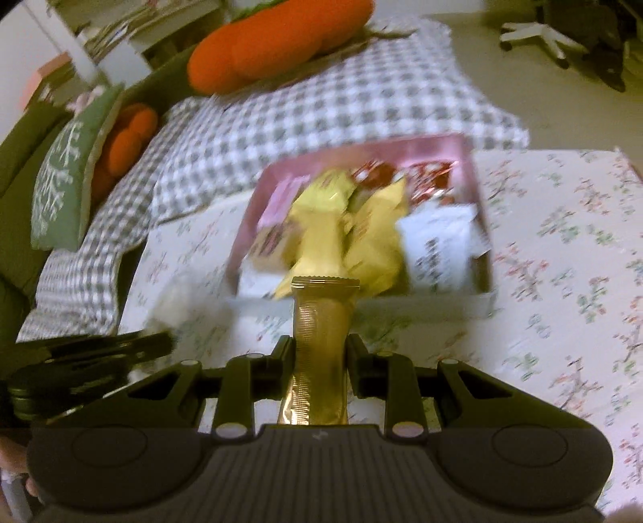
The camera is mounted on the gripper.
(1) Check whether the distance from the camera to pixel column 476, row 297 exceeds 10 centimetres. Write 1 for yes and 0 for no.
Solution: 1
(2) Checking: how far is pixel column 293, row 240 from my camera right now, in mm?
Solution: Its depth is about 257 millimetres.
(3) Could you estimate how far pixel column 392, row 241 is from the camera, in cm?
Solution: Approximately 23.7 centimetres.
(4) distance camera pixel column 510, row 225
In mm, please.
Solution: About 248 millimetres from the camera.
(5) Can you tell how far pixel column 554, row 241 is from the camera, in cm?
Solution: Approximately 22.2 centimetres.
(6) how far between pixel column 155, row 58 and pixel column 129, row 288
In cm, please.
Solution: The distance is about 152.6 centimetres.
